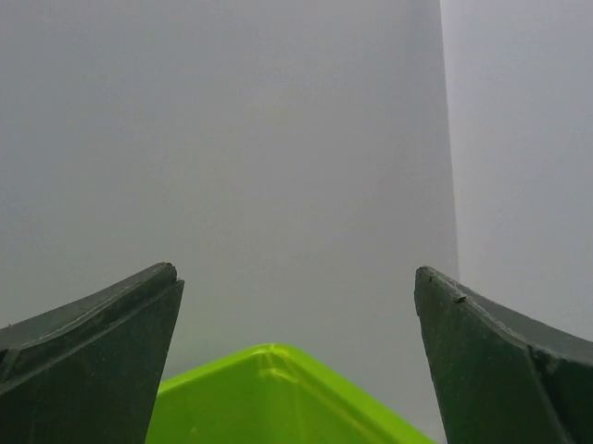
The distance from the camera to the spot at pixel x=192, y=412 comes out to 38 cm.
For the spot at pixel x=72, y=398 versus the spot at pixel x=445, y=295, the deeper object is the spot at pixel x=445, y=295.
A string stretched from the spot at pixel x=536, y=248 to the spot at pixel x=342, y=284 would measure 32 cm.
The spot at pixel x=536, y=248 sits 60 cm from the camera.
Comparing the spot at pixel x=364, y=78 with the spot at pixel x=163, y=233, the nearer to the camera is the spot at pixel x=163, y=233.
From where the picture was taken, the spot at pixel x=342, y=284 is about 54 cm away.
